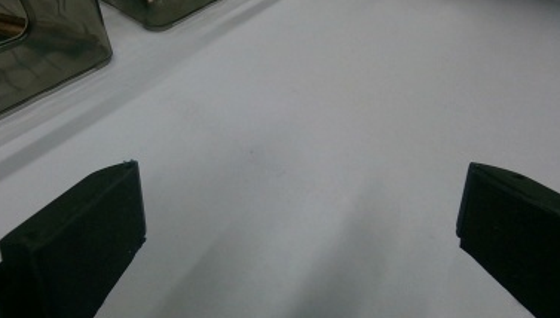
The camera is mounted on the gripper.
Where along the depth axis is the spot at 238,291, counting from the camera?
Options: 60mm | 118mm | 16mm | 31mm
118mm
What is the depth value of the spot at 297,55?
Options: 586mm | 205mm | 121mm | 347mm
205mm
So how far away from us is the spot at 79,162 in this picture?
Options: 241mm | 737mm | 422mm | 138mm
138mm
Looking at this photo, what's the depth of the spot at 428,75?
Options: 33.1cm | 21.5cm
21.5cm
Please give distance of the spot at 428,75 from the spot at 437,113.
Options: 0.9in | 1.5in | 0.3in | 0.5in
1.5in
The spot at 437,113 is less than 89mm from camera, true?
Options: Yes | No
No
